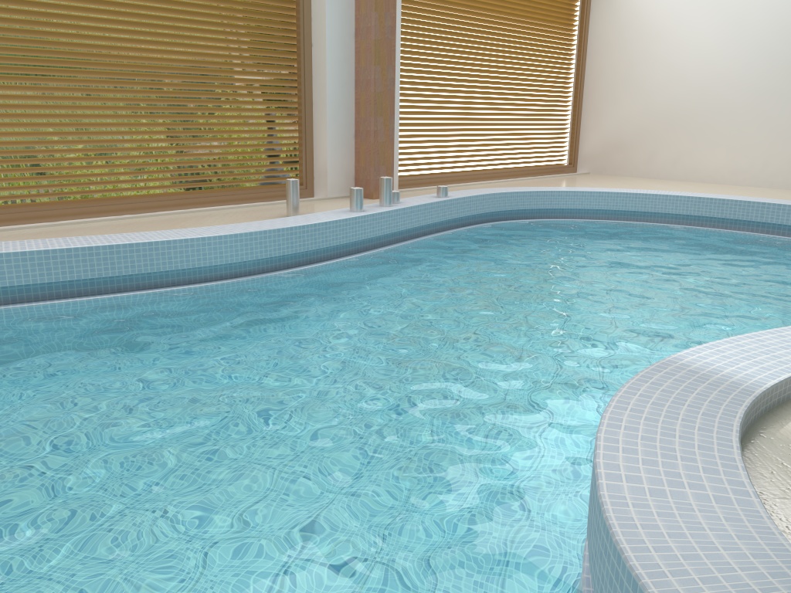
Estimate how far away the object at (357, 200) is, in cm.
575.3
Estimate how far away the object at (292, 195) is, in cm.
592.2
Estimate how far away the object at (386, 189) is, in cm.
609.3
